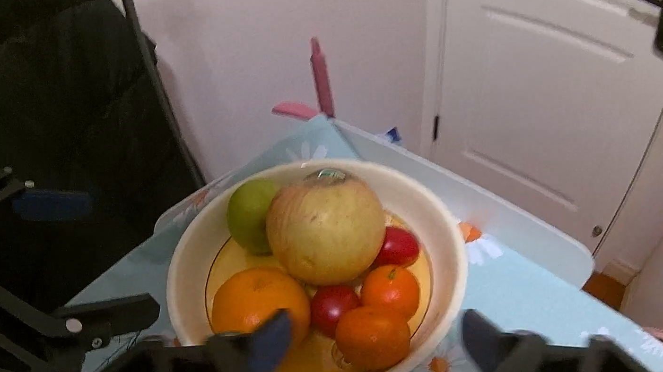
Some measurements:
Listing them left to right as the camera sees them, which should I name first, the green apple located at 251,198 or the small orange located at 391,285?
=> The green apple.
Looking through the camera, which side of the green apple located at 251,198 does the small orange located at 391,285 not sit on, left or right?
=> Left.
